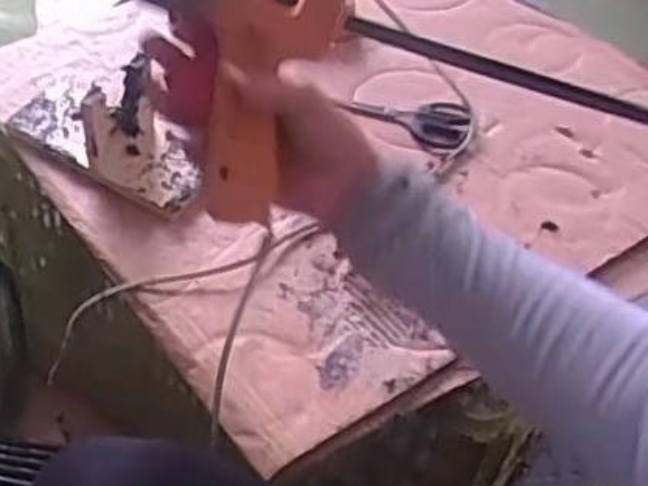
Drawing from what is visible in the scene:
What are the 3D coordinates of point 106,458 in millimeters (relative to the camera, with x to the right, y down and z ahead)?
(-116, 116, 465)

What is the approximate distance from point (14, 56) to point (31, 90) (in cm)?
6.0

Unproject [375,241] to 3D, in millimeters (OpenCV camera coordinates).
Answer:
(27, -1, 532)

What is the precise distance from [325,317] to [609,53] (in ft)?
1.48

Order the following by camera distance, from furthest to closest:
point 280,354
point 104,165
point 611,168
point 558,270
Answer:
1. point 611,168
2. point 104,165
3. point 280,354
4. point 558,270

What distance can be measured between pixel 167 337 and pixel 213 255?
8.9cm

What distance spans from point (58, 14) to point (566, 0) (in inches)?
34.21

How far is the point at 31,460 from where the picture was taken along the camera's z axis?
3.076 ft

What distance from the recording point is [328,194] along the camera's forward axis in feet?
1.77

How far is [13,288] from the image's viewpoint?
38.57 inches

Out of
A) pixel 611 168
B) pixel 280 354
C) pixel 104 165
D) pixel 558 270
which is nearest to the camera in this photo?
pixel 558 270

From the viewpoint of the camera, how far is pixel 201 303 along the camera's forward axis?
0.69 meters

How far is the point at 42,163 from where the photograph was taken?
78.0 centimetres

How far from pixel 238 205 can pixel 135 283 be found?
0.19 m

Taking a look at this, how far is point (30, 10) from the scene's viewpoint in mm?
1462

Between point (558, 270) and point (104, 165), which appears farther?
point (104, 165)

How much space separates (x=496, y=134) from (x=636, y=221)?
0.14 metres

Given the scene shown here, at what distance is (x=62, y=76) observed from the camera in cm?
85.7

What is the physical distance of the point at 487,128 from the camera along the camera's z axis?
86.9cm

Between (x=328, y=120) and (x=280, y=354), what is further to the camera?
(x=280, y=354)

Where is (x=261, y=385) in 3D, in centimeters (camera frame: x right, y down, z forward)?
(-4.5, 10.2, 64.1)

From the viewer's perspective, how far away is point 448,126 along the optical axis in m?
0.86
